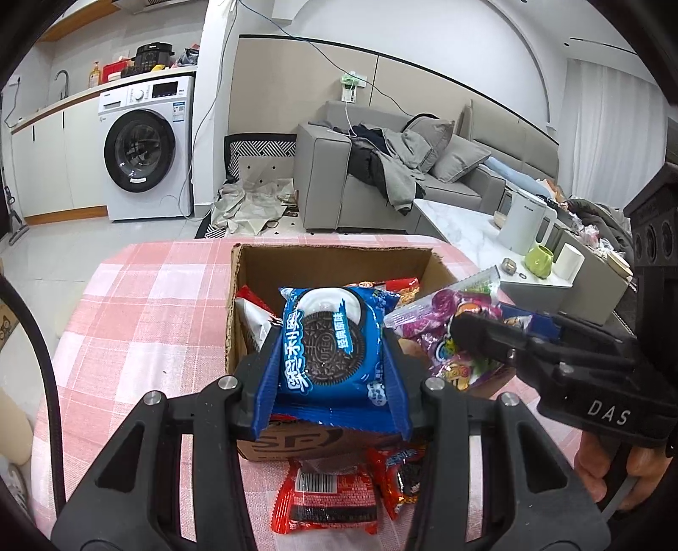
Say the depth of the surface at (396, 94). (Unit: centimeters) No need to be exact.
207 centimeters

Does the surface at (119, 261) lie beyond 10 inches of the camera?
yes

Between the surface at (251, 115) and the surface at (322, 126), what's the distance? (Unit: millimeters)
661 millimeters

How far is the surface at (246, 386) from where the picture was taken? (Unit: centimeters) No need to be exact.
8 centimeters

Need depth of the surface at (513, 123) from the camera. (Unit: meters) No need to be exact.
2.31 meters

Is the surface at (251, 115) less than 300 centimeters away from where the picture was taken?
yes

